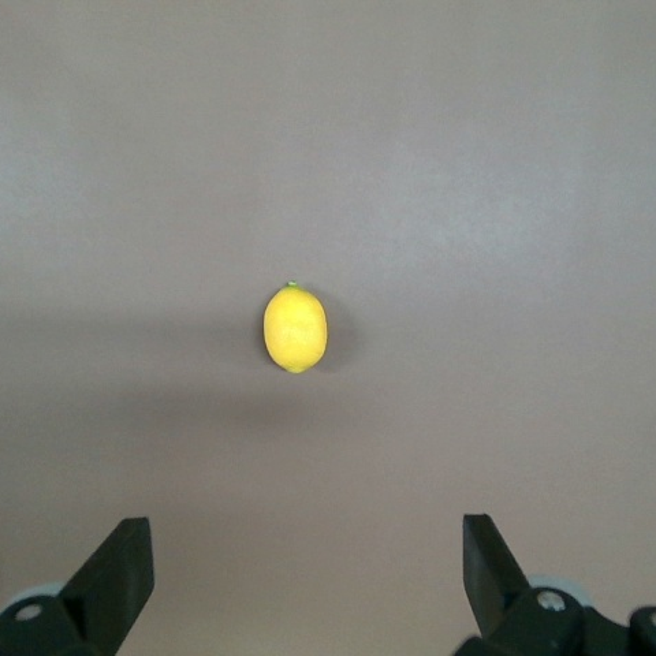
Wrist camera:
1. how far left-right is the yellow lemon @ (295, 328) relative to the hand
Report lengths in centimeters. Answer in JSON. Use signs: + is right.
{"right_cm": -3.2}
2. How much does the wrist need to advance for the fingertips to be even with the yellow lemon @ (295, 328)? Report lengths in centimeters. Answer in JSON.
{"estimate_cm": 35.9}
